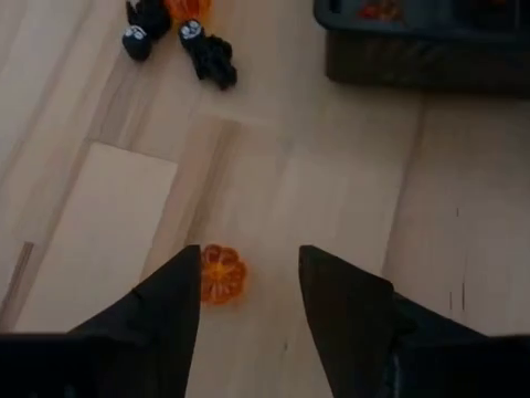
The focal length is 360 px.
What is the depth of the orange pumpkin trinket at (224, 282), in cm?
14.5
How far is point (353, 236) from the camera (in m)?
0.146
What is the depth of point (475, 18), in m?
0.162
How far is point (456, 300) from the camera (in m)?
0.138
